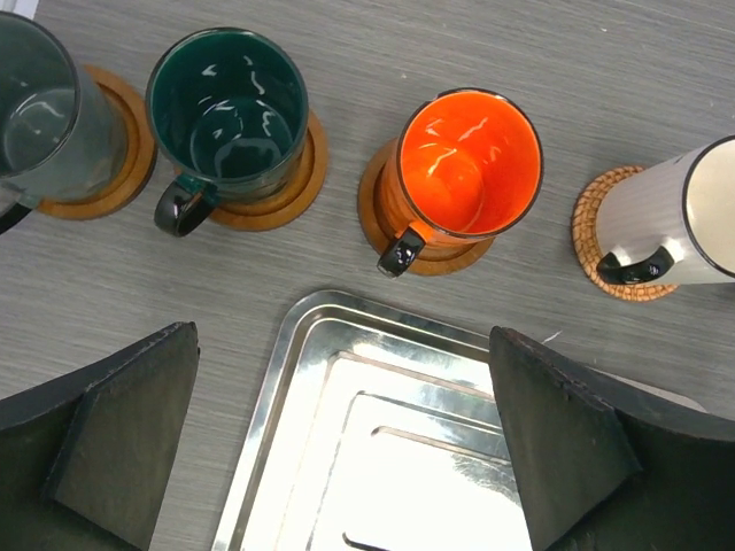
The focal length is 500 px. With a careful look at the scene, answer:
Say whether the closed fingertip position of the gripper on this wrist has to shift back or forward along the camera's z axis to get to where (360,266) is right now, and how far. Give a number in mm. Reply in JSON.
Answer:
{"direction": "forward", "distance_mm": 219}

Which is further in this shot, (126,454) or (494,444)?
(494,444)

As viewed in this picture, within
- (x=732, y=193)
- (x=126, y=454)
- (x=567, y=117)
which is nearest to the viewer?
(x=126, y=454)

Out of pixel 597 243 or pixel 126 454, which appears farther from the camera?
pixel 597 243

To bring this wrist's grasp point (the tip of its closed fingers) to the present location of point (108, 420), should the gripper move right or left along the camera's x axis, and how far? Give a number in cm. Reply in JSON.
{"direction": "left", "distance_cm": 4.2}

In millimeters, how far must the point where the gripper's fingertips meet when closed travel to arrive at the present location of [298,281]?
217

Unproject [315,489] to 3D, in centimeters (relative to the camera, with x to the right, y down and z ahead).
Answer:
(-3.8, 15.4, 35.2)

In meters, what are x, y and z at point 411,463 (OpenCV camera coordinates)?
(0.032, 0.138, 0.363)

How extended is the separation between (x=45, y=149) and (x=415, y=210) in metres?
0.26

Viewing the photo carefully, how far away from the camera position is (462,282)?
0.38 m

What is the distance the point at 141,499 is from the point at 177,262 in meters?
0.26

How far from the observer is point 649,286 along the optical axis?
393 mm

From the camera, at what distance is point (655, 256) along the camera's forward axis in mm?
299

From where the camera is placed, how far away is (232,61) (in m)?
0.29

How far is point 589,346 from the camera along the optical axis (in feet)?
1.28

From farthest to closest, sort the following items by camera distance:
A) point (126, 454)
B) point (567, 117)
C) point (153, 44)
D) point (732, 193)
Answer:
point (567, 117), point (153, 44), point (732, 193), point (126, 454)

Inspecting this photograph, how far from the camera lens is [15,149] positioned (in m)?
0.33

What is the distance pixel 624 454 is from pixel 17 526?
0.298ft

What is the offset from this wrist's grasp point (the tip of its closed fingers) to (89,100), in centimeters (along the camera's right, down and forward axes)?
(-14.8, -11.7, 12.1)

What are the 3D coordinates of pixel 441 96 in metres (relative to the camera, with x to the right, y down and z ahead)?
(0.042, -0.102, 0.286)

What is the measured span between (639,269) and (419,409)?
0.17m

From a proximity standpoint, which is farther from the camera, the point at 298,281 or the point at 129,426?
the point at 298,281

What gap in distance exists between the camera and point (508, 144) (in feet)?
1.04

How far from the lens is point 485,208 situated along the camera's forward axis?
356mm

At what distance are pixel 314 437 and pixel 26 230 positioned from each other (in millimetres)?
250

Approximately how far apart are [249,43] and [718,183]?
0.997ft

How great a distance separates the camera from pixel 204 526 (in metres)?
0.34
